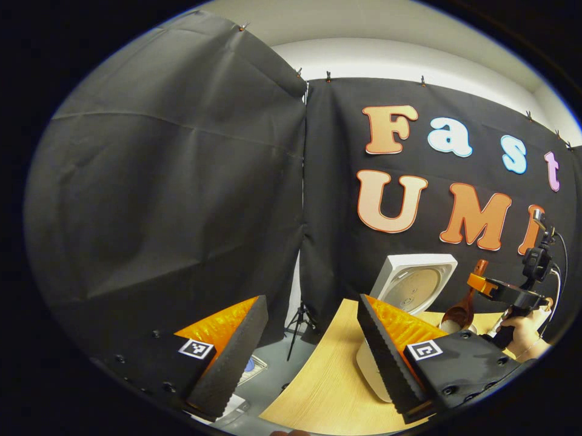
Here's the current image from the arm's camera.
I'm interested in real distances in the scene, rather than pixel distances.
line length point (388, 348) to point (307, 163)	116.6 cm
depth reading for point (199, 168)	48.7 cm
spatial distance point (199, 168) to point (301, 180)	74.1 cm
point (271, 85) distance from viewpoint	74.0 cm
